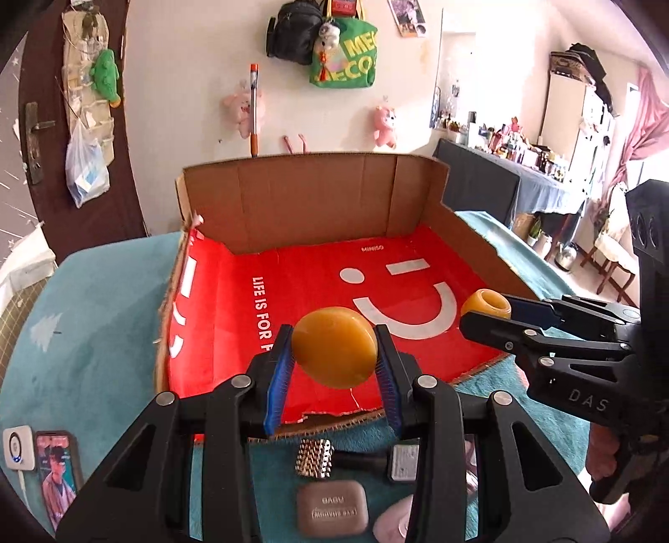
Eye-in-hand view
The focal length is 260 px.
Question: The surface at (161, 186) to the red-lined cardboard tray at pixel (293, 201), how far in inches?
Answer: 49.8 inches.

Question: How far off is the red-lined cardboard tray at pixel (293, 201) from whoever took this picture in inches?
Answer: 13.1 inches.

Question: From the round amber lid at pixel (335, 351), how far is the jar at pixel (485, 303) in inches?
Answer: 4.1 inches.

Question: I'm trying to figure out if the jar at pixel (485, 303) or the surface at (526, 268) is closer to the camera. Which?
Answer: The jar at pixel (485, 303).

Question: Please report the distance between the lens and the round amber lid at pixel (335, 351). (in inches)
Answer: 3.9 inches.

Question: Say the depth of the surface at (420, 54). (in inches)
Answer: 41.7 inches.

